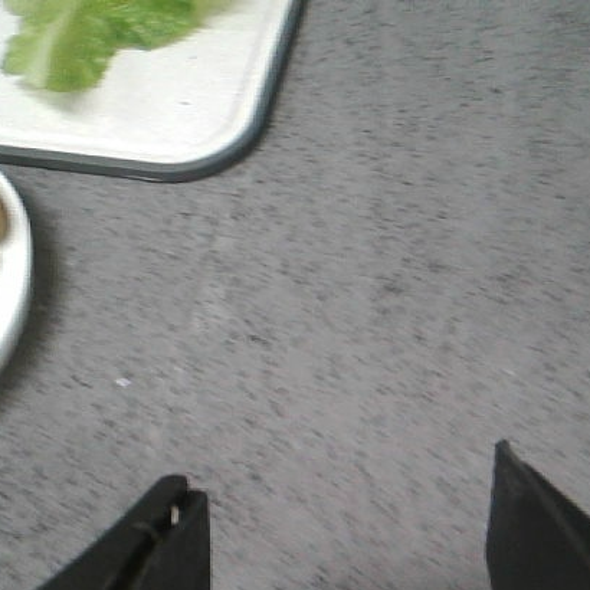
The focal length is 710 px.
Suppose a fan blew on the cutting board at (173, 111) from the side that faces away from the centre of the picture. Which way would it get pushed, left or right? Answer: right
If I draw an arrow from the lettuce at (65, 43) to the gripper, does it point left or right? Answer: right
